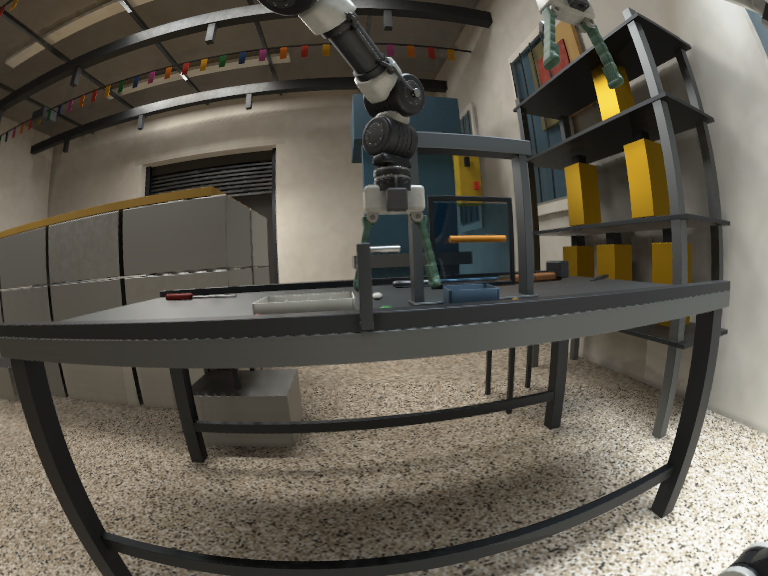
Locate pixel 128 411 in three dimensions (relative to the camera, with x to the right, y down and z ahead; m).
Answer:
(-1.806, 0.873, 1.800)

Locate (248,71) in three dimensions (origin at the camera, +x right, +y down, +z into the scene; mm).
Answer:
(-2664, -4256, 5329)

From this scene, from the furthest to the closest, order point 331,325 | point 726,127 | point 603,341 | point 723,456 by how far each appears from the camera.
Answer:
1. point 603,341
2. point 726,127
3. point 723,456
4. point 331,325

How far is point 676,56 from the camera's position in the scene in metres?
1.131

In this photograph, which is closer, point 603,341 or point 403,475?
point 403,475

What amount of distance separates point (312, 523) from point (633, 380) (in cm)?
235.0

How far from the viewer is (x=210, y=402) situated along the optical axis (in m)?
1.521

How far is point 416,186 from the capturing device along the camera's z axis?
53.8 cm

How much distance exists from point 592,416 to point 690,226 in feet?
4.138

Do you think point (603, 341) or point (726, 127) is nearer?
point (726, 127)

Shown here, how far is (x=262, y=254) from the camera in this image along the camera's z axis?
9.434 feet

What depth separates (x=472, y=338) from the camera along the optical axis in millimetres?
539

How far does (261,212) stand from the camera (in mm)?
6699

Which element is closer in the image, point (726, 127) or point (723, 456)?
point (723, 456)

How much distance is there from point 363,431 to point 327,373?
3.596 feet

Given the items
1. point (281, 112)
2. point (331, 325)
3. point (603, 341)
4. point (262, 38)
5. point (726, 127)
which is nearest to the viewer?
point (331, 325)

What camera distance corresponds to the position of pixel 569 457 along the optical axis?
4.214ft

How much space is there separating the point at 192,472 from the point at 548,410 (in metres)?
1.846

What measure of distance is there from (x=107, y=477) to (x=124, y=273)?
1.345 metres

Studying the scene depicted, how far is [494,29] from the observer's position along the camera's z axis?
3.465m

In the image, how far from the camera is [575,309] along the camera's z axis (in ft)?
1.843

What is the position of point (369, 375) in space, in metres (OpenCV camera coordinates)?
(-0.119, 0.721, 2.719)

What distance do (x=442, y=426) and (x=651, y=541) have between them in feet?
4.160
